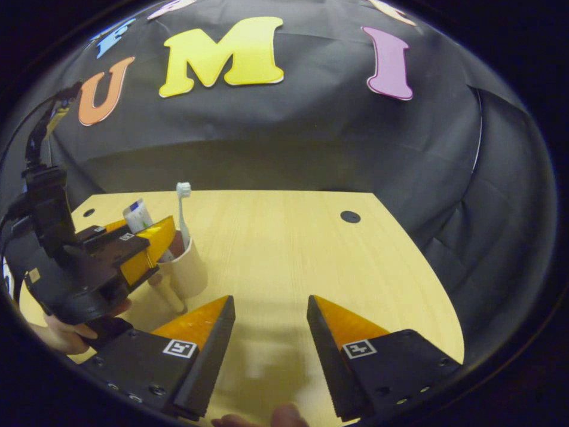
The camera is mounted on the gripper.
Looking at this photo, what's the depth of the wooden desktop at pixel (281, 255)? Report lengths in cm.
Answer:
about 36.5 centimeters
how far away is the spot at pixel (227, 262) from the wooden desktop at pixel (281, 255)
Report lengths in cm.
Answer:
about 10.5 centimeters
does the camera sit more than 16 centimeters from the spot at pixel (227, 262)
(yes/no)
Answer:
yes
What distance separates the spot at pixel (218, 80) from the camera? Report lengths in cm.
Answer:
about 36.0 centimeters
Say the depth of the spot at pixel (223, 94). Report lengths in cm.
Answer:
about 38.5 centimeters
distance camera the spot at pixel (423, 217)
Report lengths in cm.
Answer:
about 59.4 centimeters
